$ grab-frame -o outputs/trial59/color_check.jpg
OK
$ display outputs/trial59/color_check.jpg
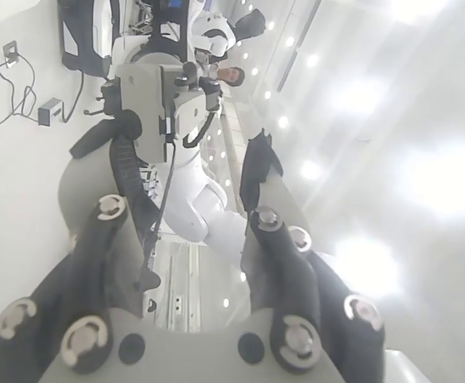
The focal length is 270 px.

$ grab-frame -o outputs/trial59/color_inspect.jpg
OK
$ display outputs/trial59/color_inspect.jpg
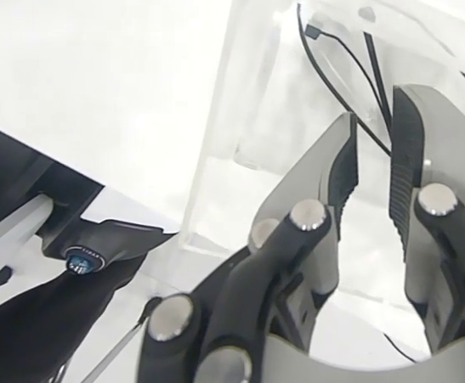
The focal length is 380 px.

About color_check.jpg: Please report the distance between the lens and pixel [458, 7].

roughly 3.68 m

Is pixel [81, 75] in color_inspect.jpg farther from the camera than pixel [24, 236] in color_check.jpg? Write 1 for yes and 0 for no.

0

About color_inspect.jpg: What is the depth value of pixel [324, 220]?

roughly 0.08 m

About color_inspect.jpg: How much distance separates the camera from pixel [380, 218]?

roughly 0.17 m

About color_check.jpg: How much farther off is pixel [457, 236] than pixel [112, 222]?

roughly 3.66 m

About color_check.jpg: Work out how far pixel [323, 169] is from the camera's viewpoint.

roughly 5.45 m

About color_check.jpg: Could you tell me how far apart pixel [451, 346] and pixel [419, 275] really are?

roughly 0.74 m

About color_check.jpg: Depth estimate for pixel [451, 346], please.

roughly 3.71 m

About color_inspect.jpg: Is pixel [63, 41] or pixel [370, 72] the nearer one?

pixel [370, 72]

